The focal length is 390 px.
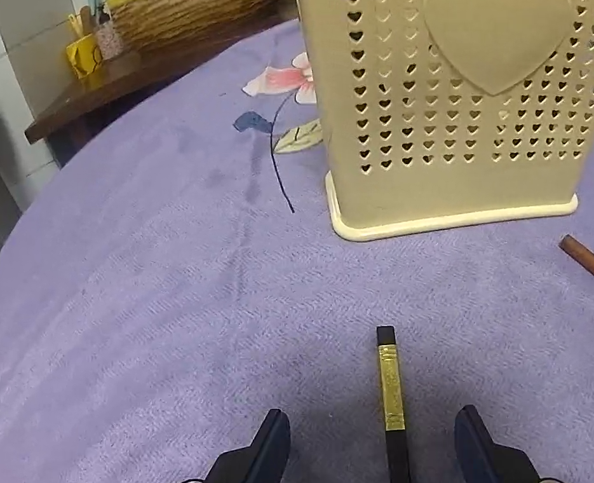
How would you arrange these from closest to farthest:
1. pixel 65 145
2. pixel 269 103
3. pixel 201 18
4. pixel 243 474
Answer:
pixel 243 474 < pixel 269 103 < pixel 201 18 < pixel 65 145

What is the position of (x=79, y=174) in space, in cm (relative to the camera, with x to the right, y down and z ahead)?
(-20.1, -6.9, 31.5)

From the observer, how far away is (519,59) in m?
0.115

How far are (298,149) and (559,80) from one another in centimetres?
16.0

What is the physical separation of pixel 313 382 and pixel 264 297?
0.046 meters

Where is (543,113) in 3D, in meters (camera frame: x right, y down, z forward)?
(0.097, -0.058, 0.132)

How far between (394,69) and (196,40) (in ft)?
2.227

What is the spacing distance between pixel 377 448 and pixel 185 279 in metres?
0.117

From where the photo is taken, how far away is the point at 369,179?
0.522 ft

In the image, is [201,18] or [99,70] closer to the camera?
[201,18]

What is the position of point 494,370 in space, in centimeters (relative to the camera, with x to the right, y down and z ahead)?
(6.9, 4.4, 12.0)

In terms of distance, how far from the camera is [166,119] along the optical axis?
0.344m

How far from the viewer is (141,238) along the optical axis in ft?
0.704

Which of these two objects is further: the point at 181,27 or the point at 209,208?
the point at 181,27

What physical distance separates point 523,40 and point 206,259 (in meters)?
0.166

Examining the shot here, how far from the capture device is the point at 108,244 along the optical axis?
0.724ft

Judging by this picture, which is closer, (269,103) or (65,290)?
(65,290)

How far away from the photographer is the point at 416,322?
0.462 feet

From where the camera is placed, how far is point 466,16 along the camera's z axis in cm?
10.6

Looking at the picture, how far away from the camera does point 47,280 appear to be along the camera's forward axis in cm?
21.4

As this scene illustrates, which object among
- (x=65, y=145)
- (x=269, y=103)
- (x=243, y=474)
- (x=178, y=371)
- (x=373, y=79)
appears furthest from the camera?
(x=65, y=145)

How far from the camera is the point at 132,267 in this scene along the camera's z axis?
0.654ft

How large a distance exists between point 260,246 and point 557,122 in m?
0.146
